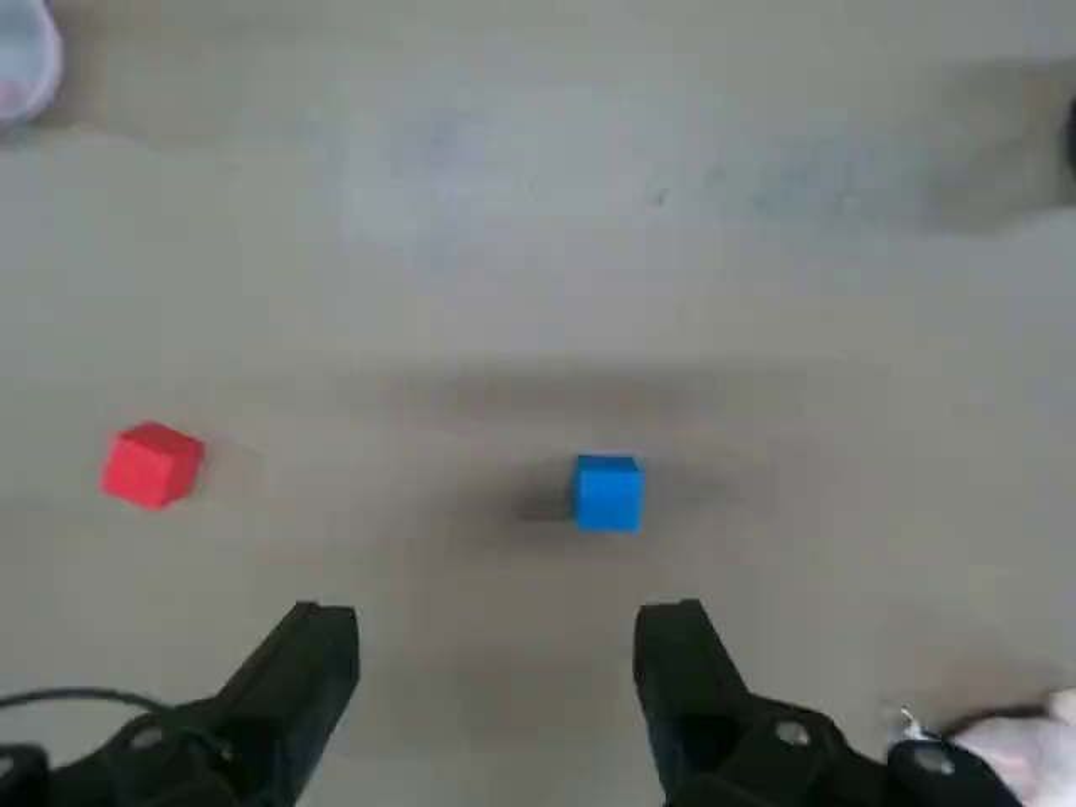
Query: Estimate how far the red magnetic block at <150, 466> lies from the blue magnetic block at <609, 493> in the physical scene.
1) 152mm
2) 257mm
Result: 2) 257mm
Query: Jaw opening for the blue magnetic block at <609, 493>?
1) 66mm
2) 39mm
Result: 2) 39mm
